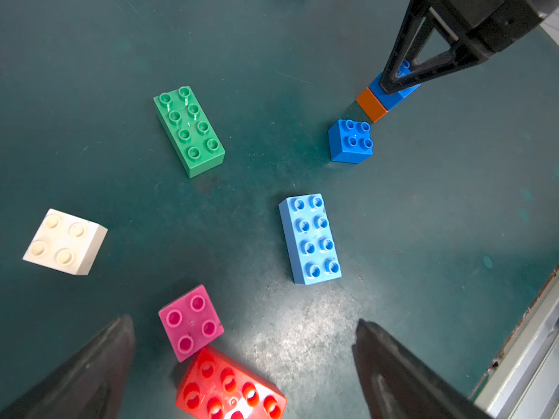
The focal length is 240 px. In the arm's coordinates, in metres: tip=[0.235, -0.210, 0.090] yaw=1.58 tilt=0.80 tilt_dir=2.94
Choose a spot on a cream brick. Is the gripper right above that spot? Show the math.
Cream brick: pixel (64, 240)
Going straight down, the gripper lands at: (222, 313)
Error right in the picture ≈ -0.102 m
Error up in the picture ≈ 0.044 m
Picture right, in the arm's axes = (cos(yaw), sin(yaw)) = (cos(1.58), sin(1.58)) = (-0.009, 1.000)
Picture up, in the arm's axes = (-sin(yaw), cos(yaw)) = (-1.000, -0.009)
Move = error right × picture right + error up × picture up = -0.102 × (-0.009, 1.000) + 0.044 × (-1.000, -0.009) = (-0.043, -0.102) m
New position = tip + move = (0.235, -0.210) + (-0.043, -0.102) = (0.192, -0.312) m
Distance to move = √((-0.043)² + (-0.102)²) = 0.111 m
Lined up (within 0.02 m)? 0.111 ≥ 0.02, so no
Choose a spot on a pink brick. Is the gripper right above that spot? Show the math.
Pink brick: pixel (191, 323)
Going straight down, the gripper lands at: (222, 313)
Error right in the picture ≈ -0.022 m
Error up in the picture ≈ -0.003 m
Picture right, in the arm's axes = (cos(yaw), sin(yaw)) = (cos(1.58), sin(1.58)) = (-0.009, 1.000)
Picture up, in the arm's axes = (-sin(yaw), cos(yaw)) = (-1.000, -0.009)
Move = error right × picture right + error up × picture up = -0.022 × (-0.009, 1.000) + (-0.003) × (-1.000, -0.009) = (0.003, -0.022) m
New position = tip + move = (0.235, -0.210) + (0.003, -0.022) = (0.238, -0.232) m
Distance to move = √(0.003² + (-0.022)²) = 0.022 m
Lined up (within 0.02 m)? 0.022 ≥ 0.02, so no
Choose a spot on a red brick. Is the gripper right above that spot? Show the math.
Red brick: pixel (228, 387)
Going straight down, the gripper lands at: (222, 313)
Error right in the picture ≈ 0.003 m
Error up in the picture ≈ -0.036 m
Picture right, in the arm's axes = (cos(yaw), sin(yaw)) = (cos(1.58), sin(1.58)) = (-0.009, 1.000)
Picture up, in the arm's axes = (-sin(yaw), cos(yaw)) = (-1.000, -0.009)
Move = error right × picture right + error up × picture up = 0.003 × (-0.009, 1.000) + (-0.036) × (-1.000, -0.009) = (0.036, 0.003) m
New position = tip + move = (0.235, -0.210) + (0.036, 0.003) = (0.271, -0.207) m
Distance to move = √(0.036² + 0.003²) = 0.036 m
Lined up (within 0.02 m)? 0.036 ≥ 0.02, so no
